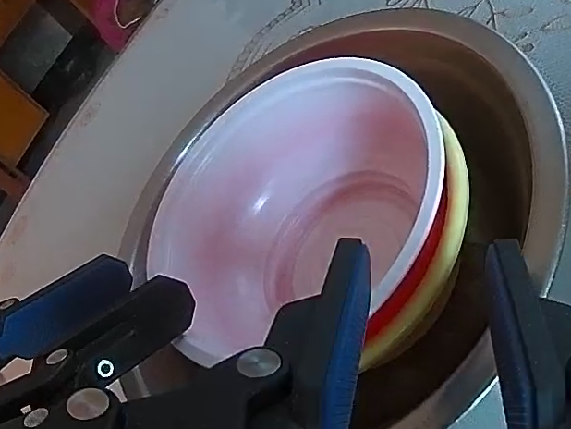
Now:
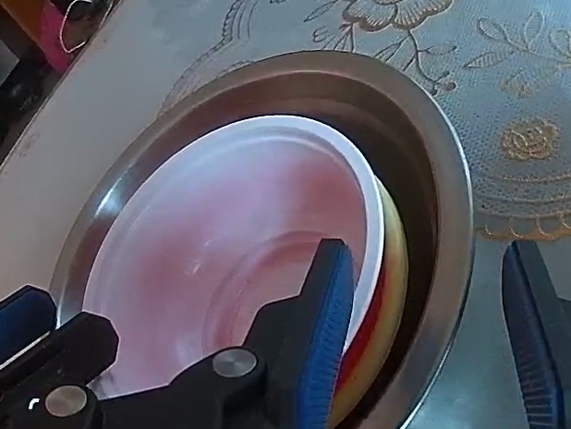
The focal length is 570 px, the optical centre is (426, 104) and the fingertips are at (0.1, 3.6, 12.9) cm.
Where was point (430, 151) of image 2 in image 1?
[520, 102]
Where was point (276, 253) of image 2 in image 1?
[343, 192]
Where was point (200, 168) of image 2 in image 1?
[266, 110]
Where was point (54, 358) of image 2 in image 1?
[123, 318]
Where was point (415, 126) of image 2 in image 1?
[503, 77]
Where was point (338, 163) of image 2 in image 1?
[405, 105]
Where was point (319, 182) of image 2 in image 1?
[387, 123]
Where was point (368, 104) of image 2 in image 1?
[449, 58]
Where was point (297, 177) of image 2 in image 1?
[366, 118]
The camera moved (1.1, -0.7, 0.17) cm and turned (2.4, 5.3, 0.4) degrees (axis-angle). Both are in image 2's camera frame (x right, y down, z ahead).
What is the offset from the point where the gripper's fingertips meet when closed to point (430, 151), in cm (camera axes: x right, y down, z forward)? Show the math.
Match in image 1: (520, 102)
Lens distortion: small
Corrected for the turn = (520, 102) rotated by (-2.4, -5.3, -0.4) degrees = (467, 125)
Shift in x = 467 - 430 = 37 px
Pixels from centre = 467 - 426 = 41 px
Depth = (focal length * move right - pixels from centre * move ahead) / shift = (570 * 1.1 - 41 * 0.17) / 37 = (627 - 6.97) / 37 = 620.03 / 37 = 16.8 cm
Right of the camera = (x - centre x) * depth / focal length = (430 - 426) * 16.8 / 570 = 0.1 cm
Down from the camera = (y - centre y) * depth / focal length = (151 - 104) * 16.8 / 570 = 1.4 cm
From the fingertips = (right, down, depth) - fingertips = (0.1, 1.4, 16.8) - (0.1, 3.6, 12.9) = (0.0, -2.2, 3.9) cm
Between the fingers? no
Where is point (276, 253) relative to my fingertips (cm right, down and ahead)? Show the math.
Match in image 1: (343, 192)
Lens distortion: too large to triangulate
Depth ≈ 19.8 cm
Right of the camera ≈ -5.5 cm
Down from the camera ≈ 5.4 cm
From the fingertips = (right, down, depth) - fingertips = (-5.5, 5.4, 19.8) - (0.1, 3.6, 12.9) = (-5.6, 1.8, 6.9) cm
Between the fingers? no
